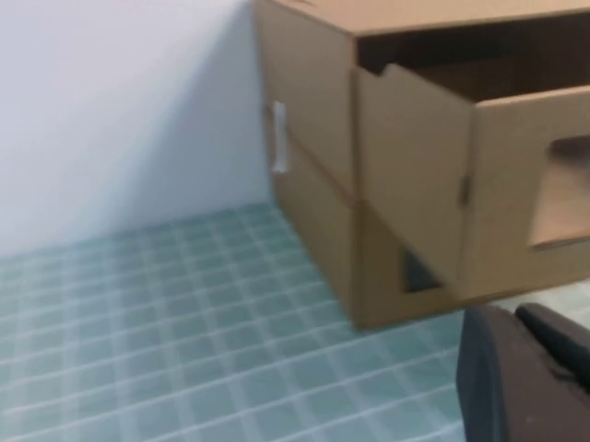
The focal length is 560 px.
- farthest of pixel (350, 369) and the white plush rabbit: no white plush rabbit visible
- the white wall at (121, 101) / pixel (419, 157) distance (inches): 18
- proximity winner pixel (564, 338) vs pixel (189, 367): pixel (564, 338)
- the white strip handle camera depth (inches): 27
